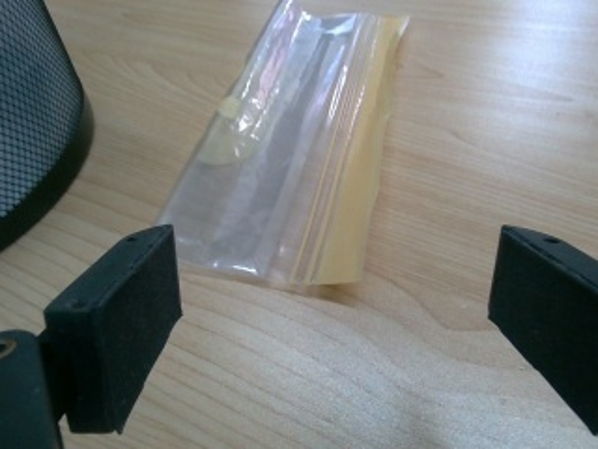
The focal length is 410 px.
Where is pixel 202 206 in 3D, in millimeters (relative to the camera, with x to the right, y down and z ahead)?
(-47, -9, 198)

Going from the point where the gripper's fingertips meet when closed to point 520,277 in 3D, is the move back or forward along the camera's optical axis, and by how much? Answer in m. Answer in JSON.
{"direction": "back", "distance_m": 0.026}

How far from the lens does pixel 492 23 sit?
0.924ft

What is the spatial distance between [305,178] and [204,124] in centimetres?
7.5

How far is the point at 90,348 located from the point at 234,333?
0.318 ft

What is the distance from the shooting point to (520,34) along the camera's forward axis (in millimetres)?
271

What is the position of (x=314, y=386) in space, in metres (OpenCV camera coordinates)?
(0.006, 0.057, 0.144)

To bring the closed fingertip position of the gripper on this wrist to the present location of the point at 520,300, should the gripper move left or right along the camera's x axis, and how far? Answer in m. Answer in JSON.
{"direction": "right", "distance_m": 0.039}

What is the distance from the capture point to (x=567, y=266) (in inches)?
2.95

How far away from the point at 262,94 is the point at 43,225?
13.9 centimetres

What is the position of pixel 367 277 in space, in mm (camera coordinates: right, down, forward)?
(28, 22, 169)

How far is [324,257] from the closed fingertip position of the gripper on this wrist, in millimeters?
59

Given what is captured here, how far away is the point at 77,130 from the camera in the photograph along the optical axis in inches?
8.67

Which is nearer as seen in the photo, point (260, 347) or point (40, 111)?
point (260, 347)

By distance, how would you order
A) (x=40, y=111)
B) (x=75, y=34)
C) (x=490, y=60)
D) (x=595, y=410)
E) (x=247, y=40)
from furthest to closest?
(x=75, y=34) > (x=247, y=40) > (x=490, y=60) > (x=40, y=111) > (x=595, y=410)

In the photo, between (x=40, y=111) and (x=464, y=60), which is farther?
(x=464, y=60)

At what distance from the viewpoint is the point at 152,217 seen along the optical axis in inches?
7.72

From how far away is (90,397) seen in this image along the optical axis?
66 mm

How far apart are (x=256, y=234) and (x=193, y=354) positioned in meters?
0.06

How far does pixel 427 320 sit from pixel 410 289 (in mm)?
15

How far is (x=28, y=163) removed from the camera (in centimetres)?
19.0

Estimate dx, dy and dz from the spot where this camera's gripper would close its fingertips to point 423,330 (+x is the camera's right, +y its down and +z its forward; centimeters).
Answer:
(3.9, 3.4, 4.2)

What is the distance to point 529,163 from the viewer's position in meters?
0.20

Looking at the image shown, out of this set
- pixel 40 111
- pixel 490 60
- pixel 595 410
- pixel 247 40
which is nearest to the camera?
pixel 595 410

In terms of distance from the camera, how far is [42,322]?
167 millimetres

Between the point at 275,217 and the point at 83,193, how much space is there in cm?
10.3

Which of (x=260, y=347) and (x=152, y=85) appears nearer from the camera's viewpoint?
(x=260, y=347)
